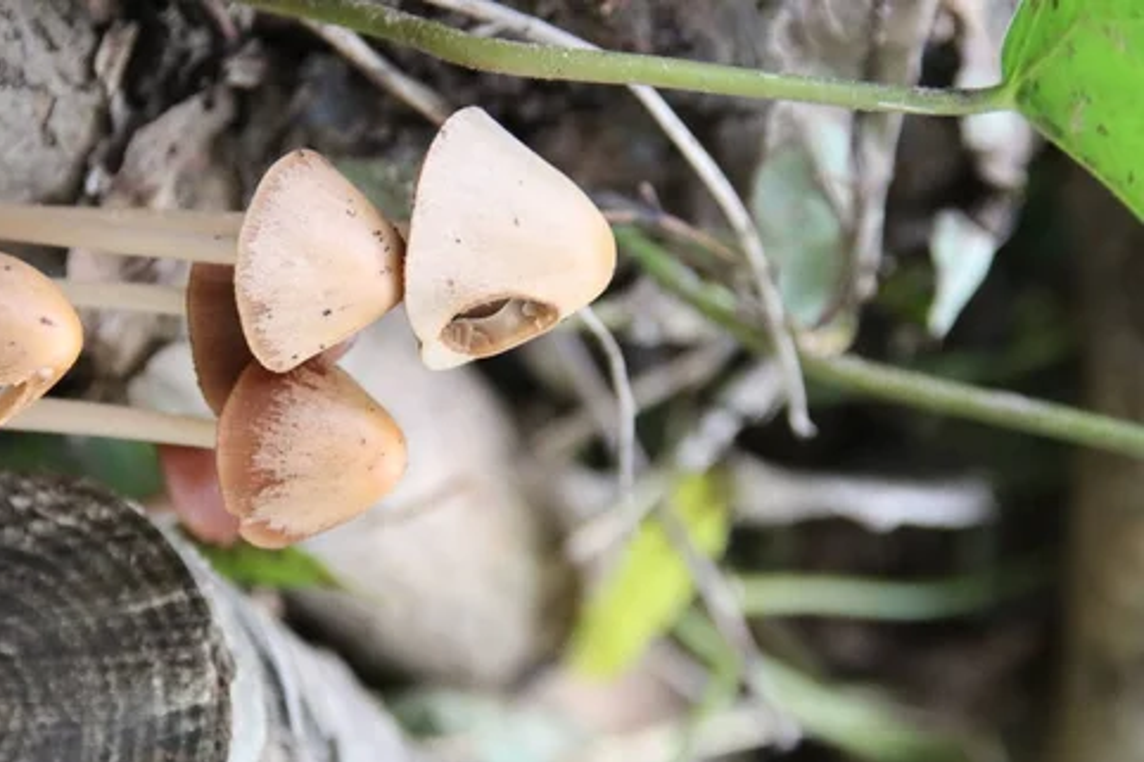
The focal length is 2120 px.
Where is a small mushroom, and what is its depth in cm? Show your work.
Location: (497, 245)
Edges: (492, 354), (501, 127)
Span in pixels = √((501 - 492)² + (354 - 127)²) = 227 px
Physical span ≈ 2.3 cm
Distance from the camera = focal length · physical span / span in pixels = 2120 · 2.3 / 227 = 21.5 cm
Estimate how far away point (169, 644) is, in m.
0.239
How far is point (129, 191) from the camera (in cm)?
26.6
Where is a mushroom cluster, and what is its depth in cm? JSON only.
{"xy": [276, 321], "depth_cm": 21.3}
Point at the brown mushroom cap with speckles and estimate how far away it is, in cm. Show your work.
Location: (312, 262)
Edges: (297, 364), (326, 160)
Span in pixels = √((326 - 297)² + (364 - 160)²) = 206 px
Physical span ≈ 2.1 cm
Distance from the camera = focal length · physical span / span in pixels = 2120 · 2.1 / 206 = 21.6 cm
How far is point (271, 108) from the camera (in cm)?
27.4
